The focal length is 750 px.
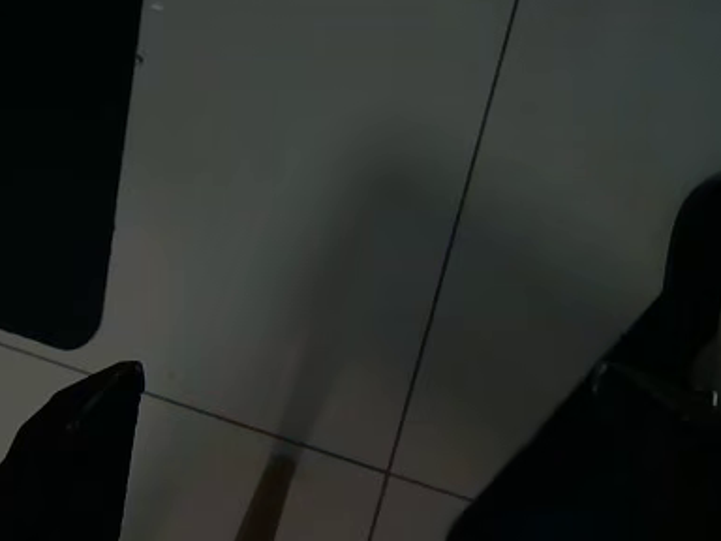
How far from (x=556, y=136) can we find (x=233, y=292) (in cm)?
30.3

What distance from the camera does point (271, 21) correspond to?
615mm

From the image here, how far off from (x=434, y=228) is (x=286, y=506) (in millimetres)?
316

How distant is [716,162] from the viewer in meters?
0.58

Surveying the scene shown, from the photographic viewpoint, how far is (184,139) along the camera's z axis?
65.2 centimetres

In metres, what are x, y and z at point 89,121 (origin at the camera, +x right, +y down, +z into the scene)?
(-0.241, -0.133, 0.663)

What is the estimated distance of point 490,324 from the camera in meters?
0.65

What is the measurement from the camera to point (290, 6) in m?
0.61

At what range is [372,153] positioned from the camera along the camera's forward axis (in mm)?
626

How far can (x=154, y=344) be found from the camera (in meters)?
0.71

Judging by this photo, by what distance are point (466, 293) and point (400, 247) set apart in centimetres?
6.8

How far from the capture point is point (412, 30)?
1.960 feet

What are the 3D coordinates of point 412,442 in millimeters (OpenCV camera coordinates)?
(47, 157, 689)

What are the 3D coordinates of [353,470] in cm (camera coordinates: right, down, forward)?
(-0.6, 19.0, 71.2)

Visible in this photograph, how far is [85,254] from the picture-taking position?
69.6 centimetres

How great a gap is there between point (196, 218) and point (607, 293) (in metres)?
0.35

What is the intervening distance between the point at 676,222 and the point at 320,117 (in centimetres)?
29.2

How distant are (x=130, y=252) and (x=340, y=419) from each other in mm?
248
